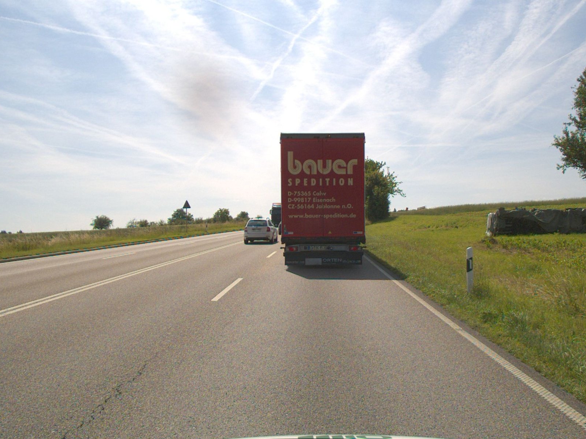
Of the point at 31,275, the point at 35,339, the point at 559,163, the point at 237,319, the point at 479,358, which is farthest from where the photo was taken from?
the point at 559,163

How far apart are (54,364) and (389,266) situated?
13.0 m

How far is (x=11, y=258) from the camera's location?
76.2ft

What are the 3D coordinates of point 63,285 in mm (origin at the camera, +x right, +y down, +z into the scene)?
(-5361, 1465, 14003)

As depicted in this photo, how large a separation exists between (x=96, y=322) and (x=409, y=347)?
460 centimetres

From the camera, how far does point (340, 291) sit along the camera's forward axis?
12.1 meters

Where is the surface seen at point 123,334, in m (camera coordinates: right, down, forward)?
(-2.22, 1.45, 7.88)

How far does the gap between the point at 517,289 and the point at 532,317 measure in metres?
4.80

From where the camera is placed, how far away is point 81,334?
25.8 ft

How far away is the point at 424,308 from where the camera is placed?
10009mm

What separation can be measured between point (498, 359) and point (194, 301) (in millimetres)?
6069

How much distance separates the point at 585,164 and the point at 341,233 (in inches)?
991

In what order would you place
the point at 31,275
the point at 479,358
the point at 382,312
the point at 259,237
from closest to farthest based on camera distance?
1. the point at 479,358
2. the point at 382,312
3. the point at 31,275
4. the point at 259,237

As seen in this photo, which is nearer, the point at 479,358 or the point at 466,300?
the point at 479,358

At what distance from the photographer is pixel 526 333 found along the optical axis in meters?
7.35

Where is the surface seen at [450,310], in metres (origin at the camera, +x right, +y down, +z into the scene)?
(2.63, 1.45, 9.78)

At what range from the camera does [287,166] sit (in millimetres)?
17462

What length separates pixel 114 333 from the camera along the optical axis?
795 centimetres

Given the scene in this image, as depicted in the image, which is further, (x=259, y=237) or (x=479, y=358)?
(x=259, y=237)

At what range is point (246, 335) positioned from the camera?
25.7 ft

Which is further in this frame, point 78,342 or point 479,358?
point 78,342

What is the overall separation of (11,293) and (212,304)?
4999 millimetres

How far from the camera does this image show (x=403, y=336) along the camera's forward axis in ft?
25.1
